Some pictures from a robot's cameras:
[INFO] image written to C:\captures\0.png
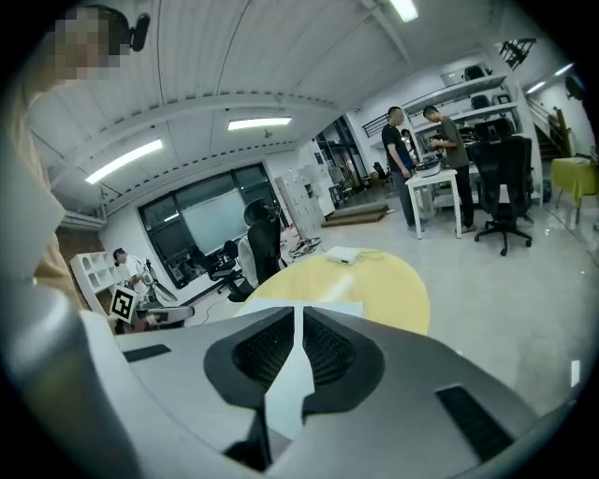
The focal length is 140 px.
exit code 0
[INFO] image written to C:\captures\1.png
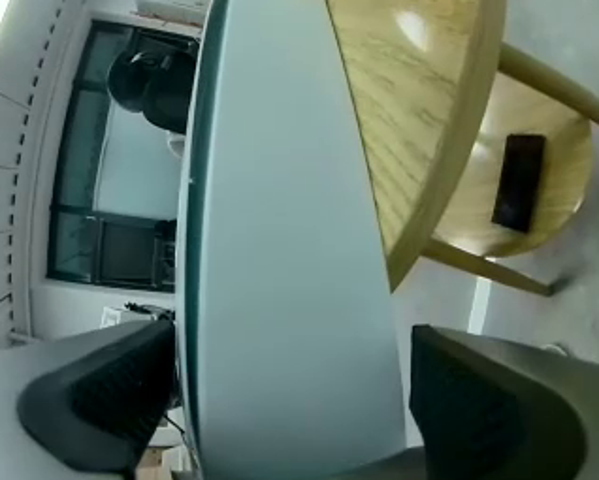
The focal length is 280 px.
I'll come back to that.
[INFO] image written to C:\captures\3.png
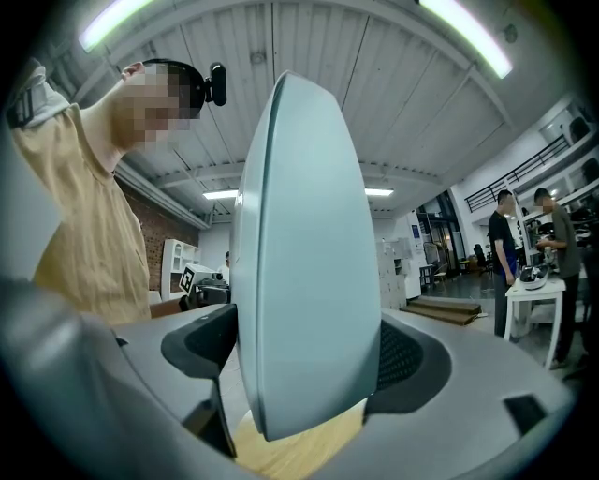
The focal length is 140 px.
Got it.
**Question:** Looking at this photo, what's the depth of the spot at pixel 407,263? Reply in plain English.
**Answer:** 3.36 m.

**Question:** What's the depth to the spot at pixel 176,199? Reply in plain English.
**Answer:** I'd say 2.93 m.

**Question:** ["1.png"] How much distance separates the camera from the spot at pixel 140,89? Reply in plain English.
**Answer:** 0.83 m, roughly.

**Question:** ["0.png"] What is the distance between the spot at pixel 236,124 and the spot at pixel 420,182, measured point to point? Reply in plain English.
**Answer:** I'd say 2.79 m.

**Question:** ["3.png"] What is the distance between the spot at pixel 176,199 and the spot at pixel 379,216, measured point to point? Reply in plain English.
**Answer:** Roughly 6.07 m in a straight line.

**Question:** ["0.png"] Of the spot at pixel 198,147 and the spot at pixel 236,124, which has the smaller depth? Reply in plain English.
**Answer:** That would be the spot at pixel 236,124.

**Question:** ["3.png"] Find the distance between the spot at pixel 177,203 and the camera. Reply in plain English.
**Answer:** Maybe 2.48 m.

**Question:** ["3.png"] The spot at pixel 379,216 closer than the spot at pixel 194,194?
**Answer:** no

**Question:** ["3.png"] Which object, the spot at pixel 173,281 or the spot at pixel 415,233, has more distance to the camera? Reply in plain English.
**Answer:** The more distant is the spot at pixel 415,233.

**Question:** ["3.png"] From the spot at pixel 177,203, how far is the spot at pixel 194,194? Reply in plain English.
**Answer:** Close to 0.49 m.

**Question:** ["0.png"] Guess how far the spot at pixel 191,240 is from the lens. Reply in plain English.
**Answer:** That's 3.35 m.

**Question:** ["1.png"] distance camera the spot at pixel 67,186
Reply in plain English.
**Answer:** Depth: 3.28 m.

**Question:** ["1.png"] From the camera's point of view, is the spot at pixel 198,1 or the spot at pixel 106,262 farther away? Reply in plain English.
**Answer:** The spot at pixel 106,262 is the more distant one.

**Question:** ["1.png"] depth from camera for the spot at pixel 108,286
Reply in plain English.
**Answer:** Approximately 3.65 m.

